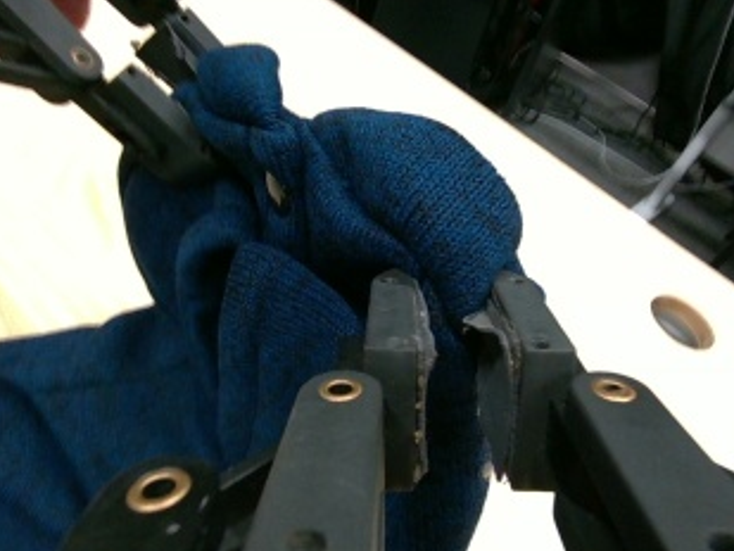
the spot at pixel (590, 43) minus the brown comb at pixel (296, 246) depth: not in view
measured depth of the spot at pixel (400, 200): 3.7 in
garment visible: yes
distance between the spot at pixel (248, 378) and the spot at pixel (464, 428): 2.1 in
